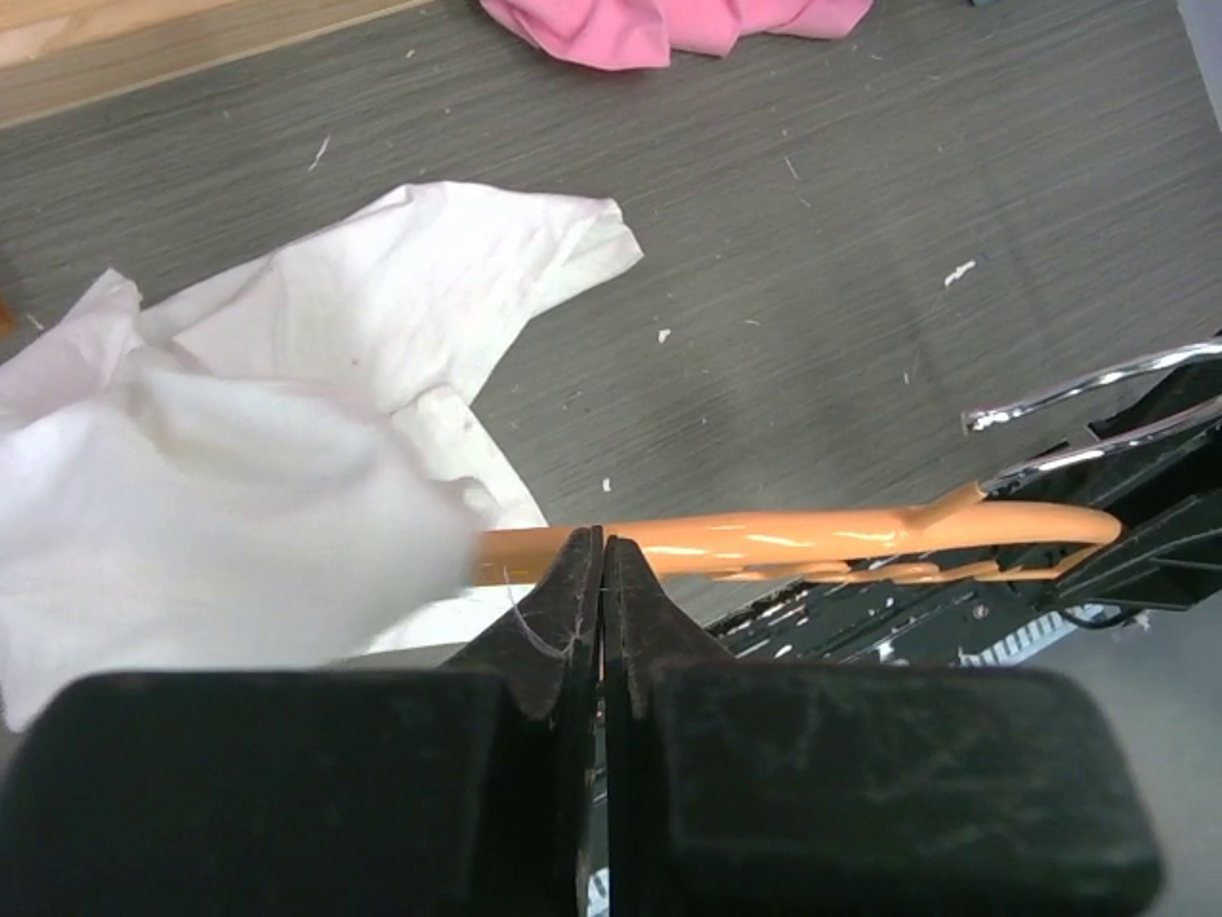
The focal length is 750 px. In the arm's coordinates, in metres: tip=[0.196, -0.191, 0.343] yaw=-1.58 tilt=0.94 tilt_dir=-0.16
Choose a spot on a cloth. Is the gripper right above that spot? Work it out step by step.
Cloth: at (596, 33)
Where the gripper would land: (495, 511)
Offset right in the picture: about 0.054 m
Offset up in the picture: about 0.297 m
Picture right, in the arm's axes = (cos(yaw), sin(yaw)) = (cos(-1.58), sin(-1.58)) = (-0.009, -1.000)
Picture up, in the arm's axes = (-sin(yaw), cos(yaw)) = (1.000, -0.009)
Move = offset right * picture right + offset up * picture up = 0.054 * (-0.009, -1.000) + 0.297 * (1.000, -0.009) = (0.297, -0.057) m
Goal = tip + move = (0.196, -0.191) + (0.297, -0.057) = (0.493, -0.248) m
Length of the move = sqrt(0.297^2 + (-0.057)^2) = 0.302 m
Lined up (within 0.02 m)? 0.302 >= 0.02, so no
